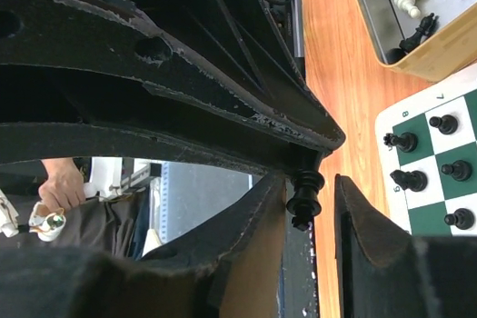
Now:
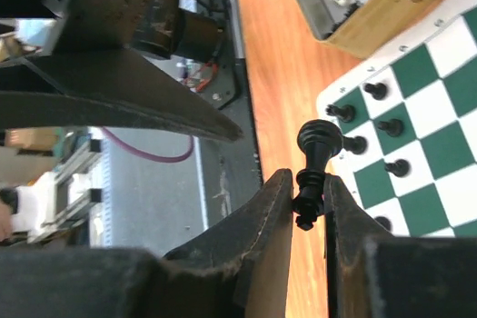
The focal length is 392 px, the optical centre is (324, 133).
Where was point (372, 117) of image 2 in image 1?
[435, 152]
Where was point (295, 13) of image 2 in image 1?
[361, 15]
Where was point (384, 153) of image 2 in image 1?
[446, 195]
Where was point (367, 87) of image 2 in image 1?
[433, 121]
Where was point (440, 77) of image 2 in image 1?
out of view
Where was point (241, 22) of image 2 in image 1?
[302, 17]
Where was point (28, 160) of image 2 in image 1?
hidden
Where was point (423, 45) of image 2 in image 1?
out of view
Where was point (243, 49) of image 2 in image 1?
[302, 47]
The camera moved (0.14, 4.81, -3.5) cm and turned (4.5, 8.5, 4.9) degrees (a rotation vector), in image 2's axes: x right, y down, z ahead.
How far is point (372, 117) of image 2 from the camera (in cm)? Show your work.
Match in image 1: (435, 152)
Lens distortion: small
Corrected for the turn = (435, 152) rotated by (-4.5, -8.5, -4.9) degrees = (377, 175)
Disparity in y = 175 - 117 = 58 px
Pixels from centre = 175 - 133 = 42 px
Depth = (focal length * move down - pixels from centre * move ahead) / disparity = (392 * 4.81 - 42 * (-3.5)) / 58 = (1885.52 - (-147)) / 58 = 2032.52 / 58 = 35.0 cm
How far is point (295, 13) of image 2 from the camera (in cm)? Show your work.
Match in image 1: (361, 15)
Lens distortion: small
Corrected for the turn = (361, 15) rotated by (-4.5, -8.5, -4.9) degrees = (294, 48)
Disparity in y = 48 - 13 = 35 px
Pixels from centre = 48 - 133 = -85 px
Depth = (focal length * move down - pixels from centre * move ahead) / disparity = (392 * 4.81 - (-85) * (-3.5)) / 35 = (1885.52 - 297.5) / 35 = 1588.02 / 35 = 45.4 cm
